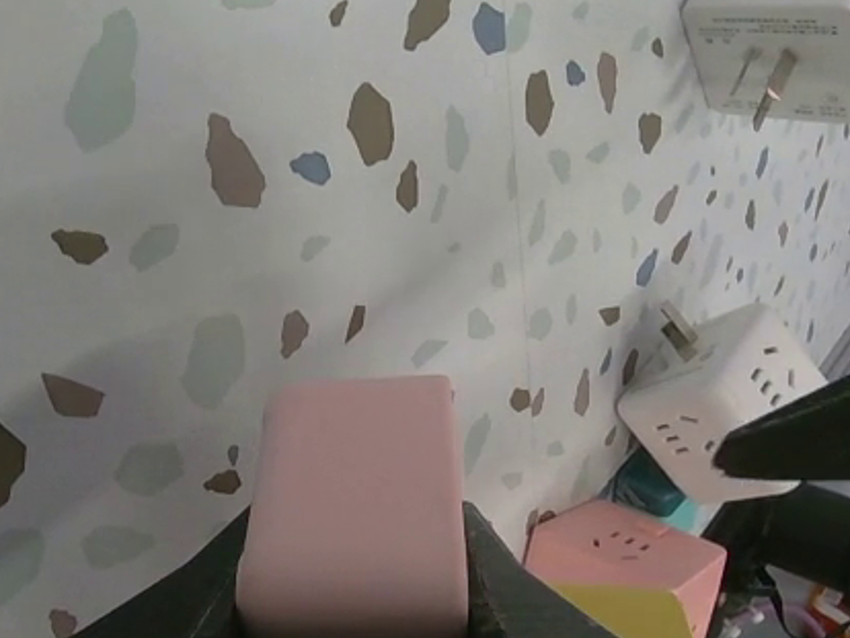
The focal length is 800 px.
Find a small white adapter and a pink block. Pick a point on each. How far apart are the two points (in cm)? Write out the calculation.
Small white adapter: pixel (797, 11), depth ~ 26.3 cm
Pink block: pixel (600, 544), depth ~ 30.4 cm
Offset in the image plane ~ 19.3 cm
Depth offset = 30.4 - 26.3 = 4.1 cm
Distance = sqrt(offset in the image plane**2 + depth offset**2) = sqrt(19.3**2 + 4.1**2) = 19.7 cm
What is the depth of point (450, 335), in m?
0.235
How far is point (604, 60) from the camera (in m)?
0.258
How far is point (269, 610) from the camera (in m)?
0.093
